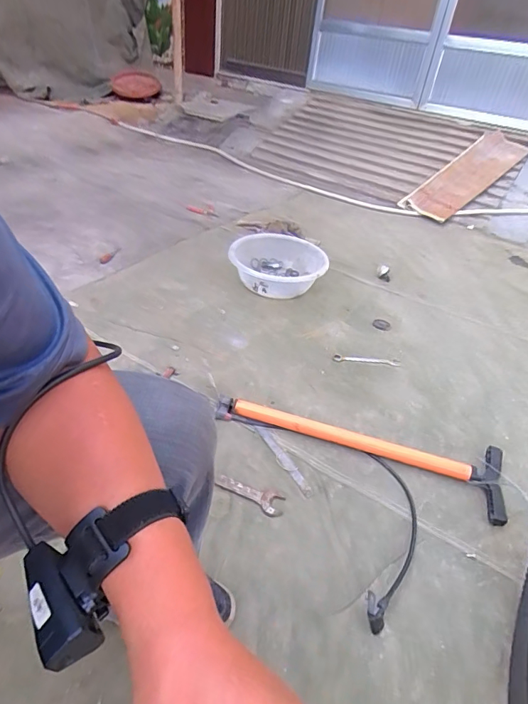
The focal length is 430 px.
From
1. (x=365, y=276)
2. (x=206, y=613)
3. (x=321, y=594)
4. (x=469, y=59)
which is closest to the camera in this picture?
(x=206, y=613)

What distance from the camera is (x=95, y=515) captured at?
0.825 feet

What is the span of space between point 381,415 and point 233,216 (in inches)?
50.95

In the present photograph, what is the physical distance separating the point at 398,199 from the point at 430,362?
43.02 inches

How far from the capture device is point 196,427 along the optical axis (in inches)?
15.59

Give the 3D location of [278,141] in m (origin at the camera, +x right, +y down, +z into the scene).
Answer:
(0.083, -1.259, 2.680)

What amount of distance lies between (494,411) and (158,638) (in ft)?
3.612

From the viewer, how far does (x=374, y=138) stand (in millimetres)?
2507

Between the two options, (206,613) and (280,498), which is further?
(280,498)

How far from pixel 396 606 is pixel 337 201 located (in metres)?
1.962

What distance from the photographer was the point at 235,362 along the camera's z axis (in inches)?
47.30

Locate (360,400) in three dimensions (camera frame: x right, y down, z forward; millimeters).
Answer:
(245, 124, 1105)

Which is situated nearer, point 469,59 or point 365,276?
point 365,276

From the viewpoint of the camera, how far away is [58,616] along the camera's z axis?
243 millimetres

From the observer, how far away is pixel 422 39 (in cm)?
206.6

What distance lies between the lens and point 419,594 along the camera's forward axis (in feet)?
2.421

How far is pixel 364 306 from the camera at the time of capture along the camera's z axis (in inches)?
57.91

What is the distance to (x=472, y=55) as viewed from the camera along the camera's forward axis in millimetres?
1909

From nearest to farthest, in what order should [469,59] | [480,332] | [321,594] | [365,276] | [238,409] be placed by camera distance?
[321,594] → [238,409] → [480,332] → [365,276] → [469,59]

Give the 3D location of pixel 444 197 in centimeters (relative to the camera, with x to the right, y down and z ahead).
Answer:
(79.5, -67.8, 196.8)

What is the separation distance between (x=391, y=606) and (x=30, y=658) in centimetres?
56.8

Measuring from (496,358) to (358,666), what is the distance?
93.7 centimetres

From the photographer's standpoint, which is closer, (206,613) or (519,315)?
(206,613)
